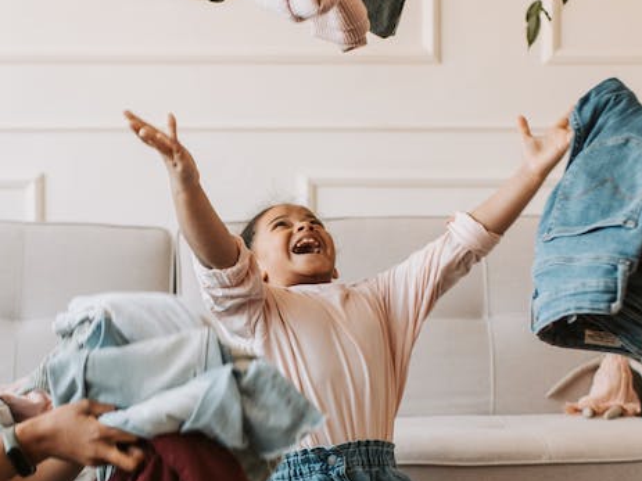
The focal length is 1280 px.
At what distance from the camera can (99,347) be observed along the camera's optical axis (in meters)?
1.35

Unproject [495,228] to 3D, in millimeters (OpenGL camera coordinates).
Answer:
(274, 18, -2031)

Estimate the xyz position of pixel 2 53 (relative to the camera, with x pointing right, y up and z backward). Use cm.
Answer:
(-81, 47, -328)

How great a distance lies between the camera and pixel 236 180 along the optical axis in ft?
10.9

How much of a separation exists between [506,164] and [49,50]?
122cm

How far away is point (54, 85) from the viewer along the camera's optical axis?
3309mm

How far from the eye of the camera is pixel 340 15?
1505 mm

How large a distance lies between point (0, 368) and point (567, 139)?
4.52 ft

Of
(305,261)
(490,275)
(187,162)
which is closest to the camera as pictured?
(187,162)

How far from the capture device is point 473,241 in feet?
6.66

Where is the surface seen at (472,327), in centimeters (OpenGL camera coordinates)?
(34, -20, -293)

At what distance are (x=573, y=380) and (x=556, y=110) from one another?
2.91 ft

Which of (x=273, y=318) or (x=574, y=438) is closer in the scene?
(x=273, y=318)

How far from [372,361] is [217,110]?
4.98 ft

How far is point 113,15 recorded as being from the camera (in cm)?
333

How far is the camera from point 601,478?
2338 millimetres

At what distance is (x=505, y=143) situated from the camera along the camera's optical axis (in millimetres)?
3433

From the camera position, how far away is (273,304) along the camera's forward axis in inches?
77.4

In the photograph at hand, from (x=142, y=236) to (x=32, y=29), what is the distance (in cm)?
74

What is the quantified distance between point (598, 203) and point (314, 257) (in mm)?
536

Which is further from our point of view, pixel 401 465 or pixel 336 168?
pixel 336 168

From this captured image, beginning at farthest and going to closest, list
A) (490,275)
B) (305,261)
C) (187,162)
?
(490,275)
(305,261)
(187,162)

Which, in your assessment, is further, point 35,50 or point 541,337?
point 35,50
